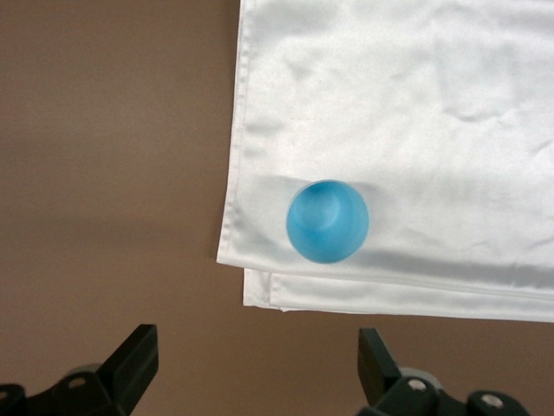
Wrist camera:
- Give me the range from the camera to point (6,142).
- 14.8 in
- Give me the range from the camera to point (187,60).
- 14.3 in
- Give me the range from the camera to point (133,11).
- 14.0 in
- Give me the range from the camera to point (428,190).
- 15.1 in
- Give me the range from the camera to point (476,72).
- 14.3 in
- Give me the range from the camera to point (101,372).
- 4.5 in
